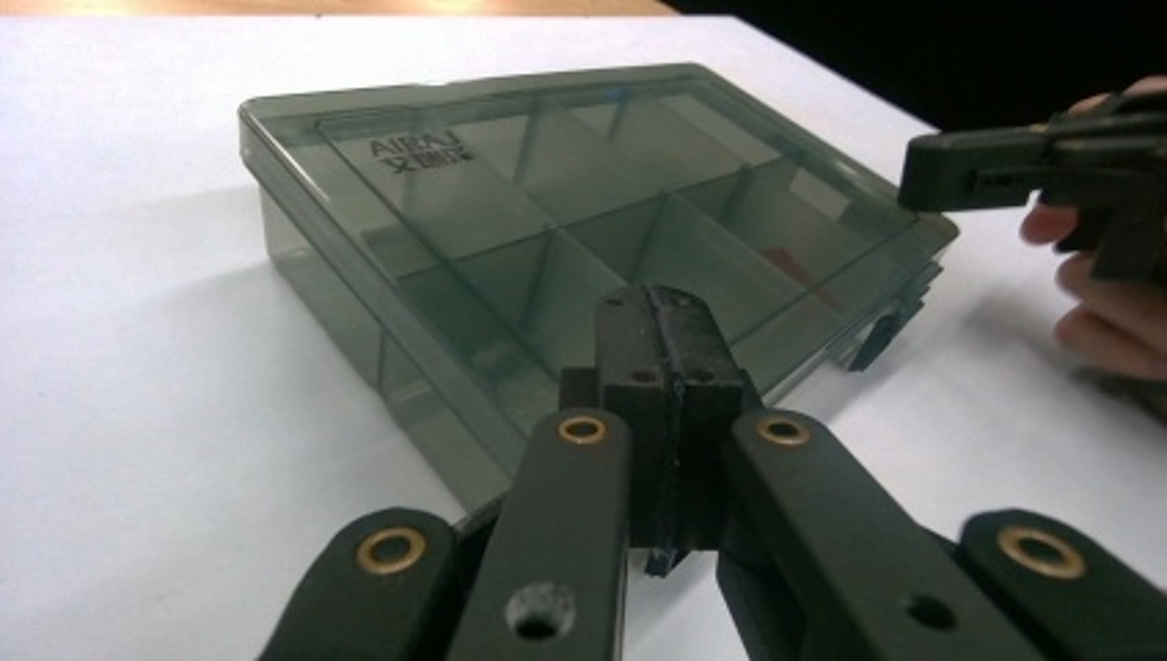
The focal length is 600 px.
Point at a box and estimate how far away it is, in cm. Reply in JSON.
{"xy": [474, 199], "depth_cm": 15.7}
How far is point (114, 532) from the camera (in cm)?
11.4
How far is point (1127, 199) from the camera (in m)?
0.188
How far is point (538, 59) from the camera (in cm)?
35.1
